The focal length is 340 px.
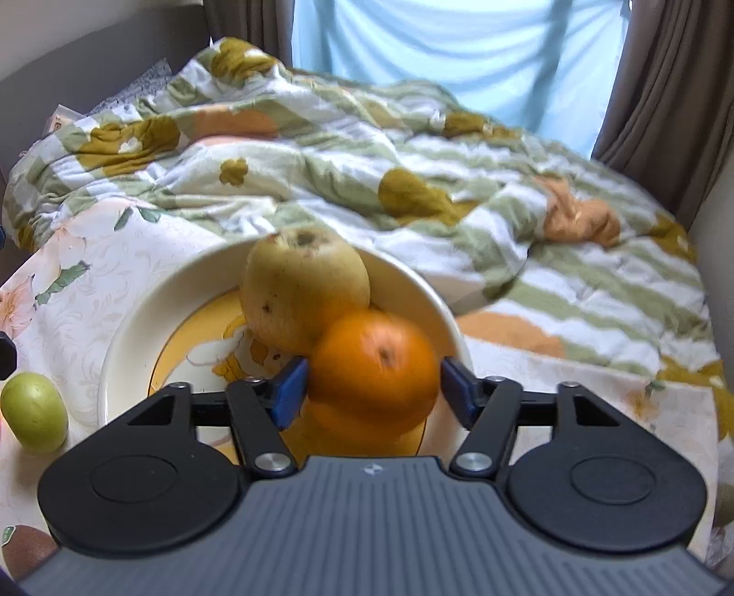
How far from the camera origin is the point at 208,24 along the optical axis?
1.085 metres

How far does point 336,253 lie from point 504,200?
1.536 feet

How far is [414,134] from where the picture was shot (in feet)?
2.727

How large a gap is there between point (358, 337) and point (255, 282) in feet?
0.208

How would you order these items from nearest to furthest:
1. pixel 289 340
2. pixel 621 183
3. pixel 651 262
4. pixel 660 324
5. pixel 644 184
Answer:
1. pixel 289 340
2. pixel 660 324
3. pixel 651 262
4. pixel 621 183
5. pixel 644 184

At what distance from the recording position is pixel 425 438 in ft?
0.478

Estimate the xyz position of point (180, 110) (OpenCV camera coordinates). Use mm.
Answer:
(-507, -454, 722)

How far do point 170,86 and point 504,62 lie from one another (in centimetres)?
113.0

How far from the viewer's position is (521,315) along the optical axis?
1.419ft

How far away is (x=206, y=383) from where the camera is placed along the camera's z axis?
0.563ft

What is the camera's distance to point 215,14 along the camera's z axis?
1.034 m

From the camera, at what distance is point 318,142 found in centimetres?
70.9

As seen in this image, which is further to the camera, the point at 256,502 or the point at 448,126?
the point at 448,126

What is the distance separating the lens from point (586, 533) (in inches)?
1.29

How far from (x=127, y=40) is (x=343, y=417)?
149.0cm

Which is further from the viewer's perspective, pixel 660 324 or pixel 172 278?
pixel 660 324

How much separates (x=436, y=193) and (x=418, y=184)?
3.6cm

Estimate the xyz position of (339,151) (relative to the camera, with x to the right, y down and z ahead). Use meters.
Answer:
(-0.065, -0.268, 0.666)

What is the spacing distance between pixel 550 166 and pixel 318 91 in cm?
59.1

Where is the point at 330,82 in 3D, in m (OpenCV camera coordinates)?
(-0.143, -0.698, 1.051)

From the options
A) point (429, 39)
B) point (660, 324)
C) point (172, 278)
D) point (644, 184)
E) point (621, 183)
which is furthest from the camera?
point (429, 39)

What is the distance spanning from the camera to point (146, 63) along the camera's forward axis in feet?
3.028

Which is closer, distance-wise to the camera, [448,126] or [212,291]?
[212,291]
